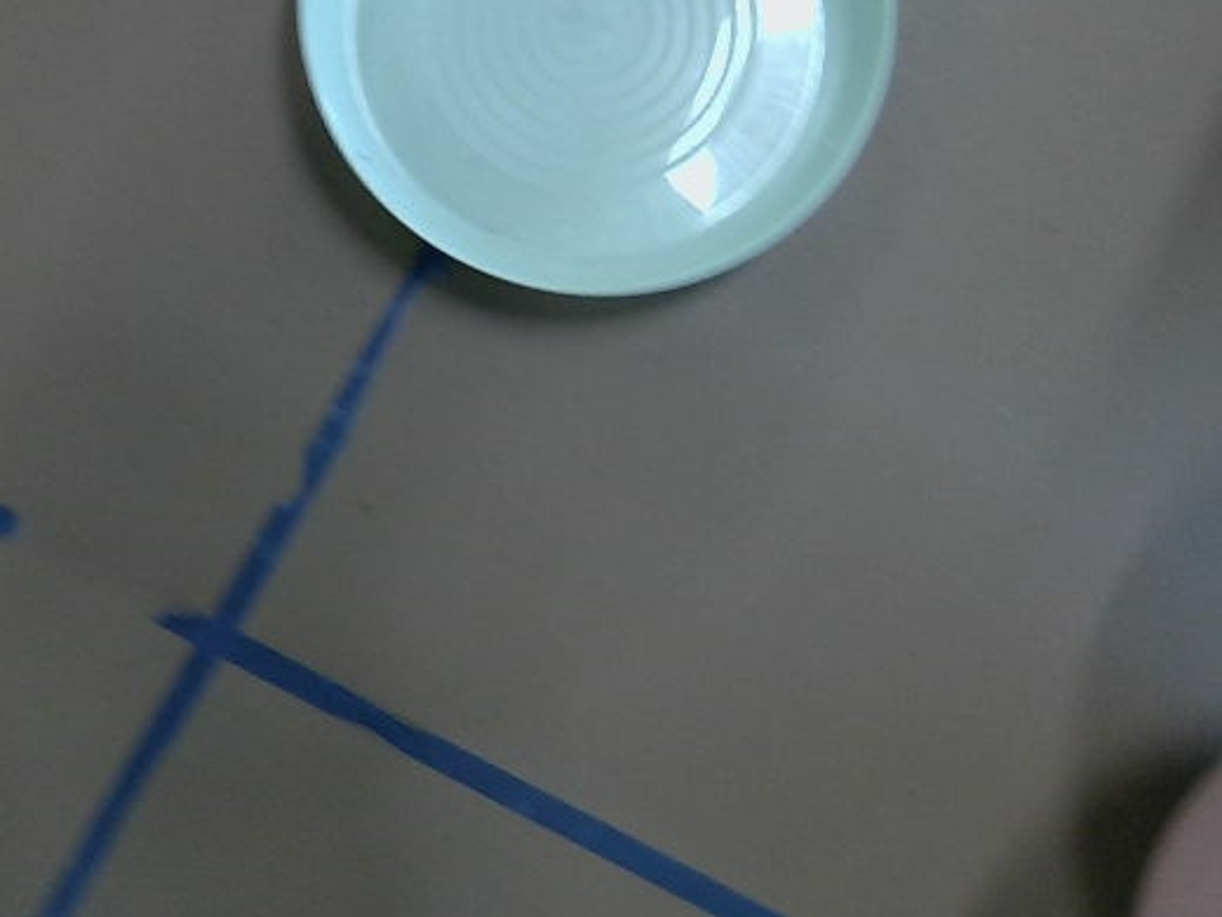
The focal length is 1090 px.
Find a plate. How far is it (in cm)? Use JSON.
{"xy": [598, 27], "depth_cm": 35.2}
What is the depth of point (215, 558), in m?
0.340
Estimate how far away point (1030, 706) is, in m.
0.348
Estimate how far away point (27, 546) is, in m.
0.338
